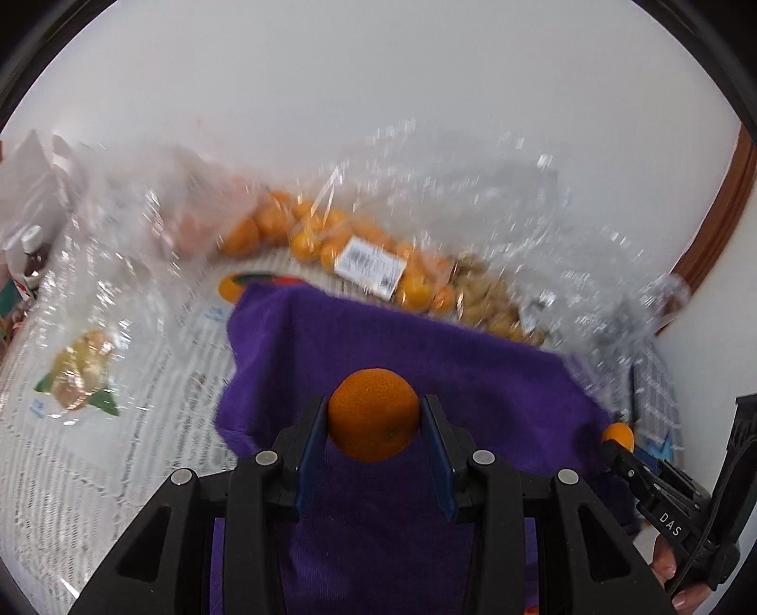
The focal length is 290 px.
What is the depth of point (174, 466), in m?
0.123
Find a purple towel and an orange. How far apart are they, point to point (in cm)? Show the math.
Purple towel: pixel (374, 545), depth ≈ 13.0 cm
Orange: pixel (374, 408), depth ≈ 10.8 cm
Offset across the image ≈ 9.1 cm
Depth offset = 13.0 - 10.8 = 2.2 cm
Distance = sqrt(offset across the image^2 + depth offset^2) = sqrt(9.1^2 + 2.2^2) = 9.4 cm
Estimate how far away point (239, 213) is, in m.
0.220
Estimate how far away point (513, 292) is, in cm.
27.2
